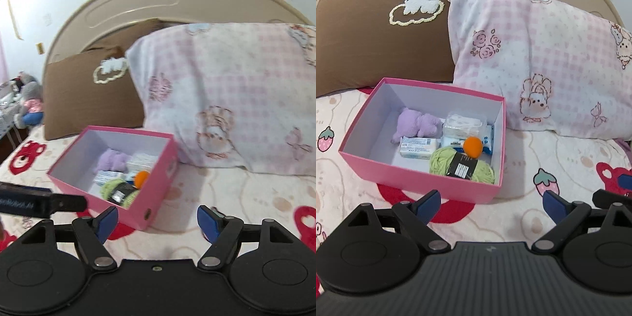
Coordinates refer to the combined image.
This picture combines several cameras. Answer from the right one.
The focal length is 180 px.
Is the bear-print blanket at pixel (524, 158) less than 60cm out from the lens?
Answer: yep
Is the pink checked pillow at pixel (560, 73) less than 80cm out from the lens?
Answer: yep
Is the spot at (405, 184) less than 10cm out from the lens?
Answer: nope
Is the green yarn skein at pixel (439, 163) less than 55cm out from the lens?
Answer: yep
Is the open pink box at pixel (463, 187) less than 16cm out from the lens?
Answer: nope
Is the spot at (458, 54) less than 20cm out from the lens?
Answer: nope
